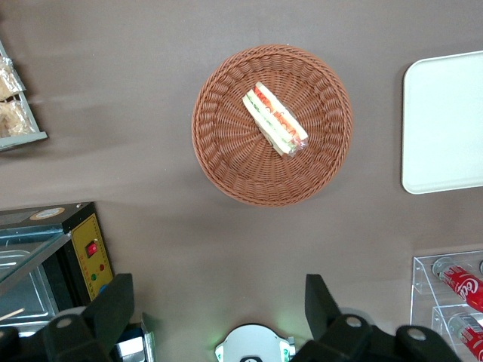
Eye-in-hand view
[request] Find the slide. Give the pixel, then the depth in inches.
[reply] I'd need a view that shows the slide, and this one doesn't.
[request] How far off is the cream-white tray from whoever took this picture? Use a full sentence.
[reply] From where the picture was taken, the cream-white tray is about 22.6 inches away.
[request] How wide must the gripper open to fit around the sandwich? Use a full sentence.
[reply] Measured across, the sandwich comes to 2.2 inches.
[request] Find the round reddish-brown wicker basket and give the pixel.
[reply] (x=226, y=150)
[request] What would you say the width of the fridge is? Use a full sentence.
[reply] I can't find the fridge in this picture.
